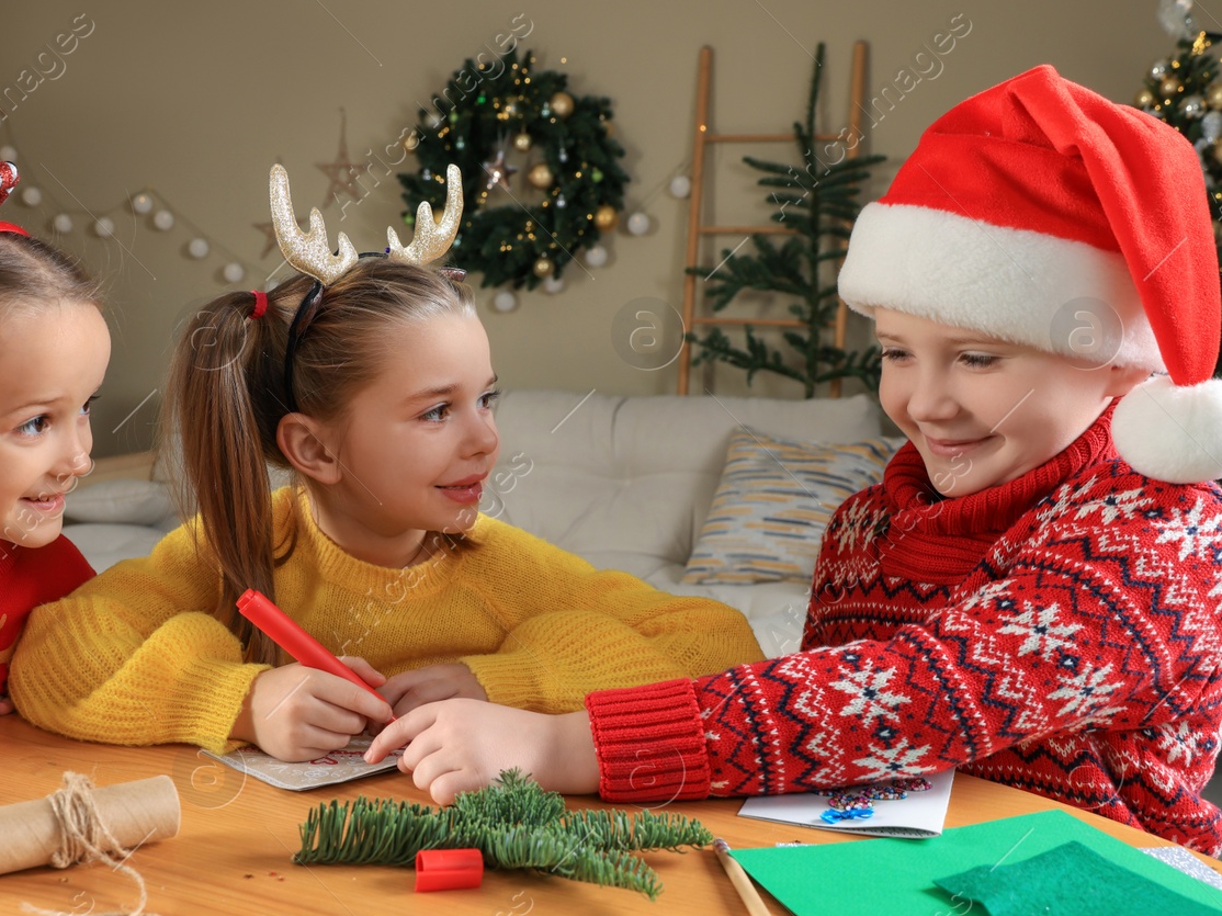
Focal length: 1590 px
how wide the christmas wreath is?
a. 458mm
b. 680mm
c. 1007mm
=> a
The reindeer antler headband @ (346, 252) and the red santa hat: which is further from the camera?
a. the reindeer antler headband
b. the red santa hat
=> a
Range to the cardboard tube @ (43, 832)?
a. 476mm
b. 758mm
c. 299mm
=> b
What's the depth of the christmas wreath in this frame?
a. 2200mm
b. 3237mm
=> b
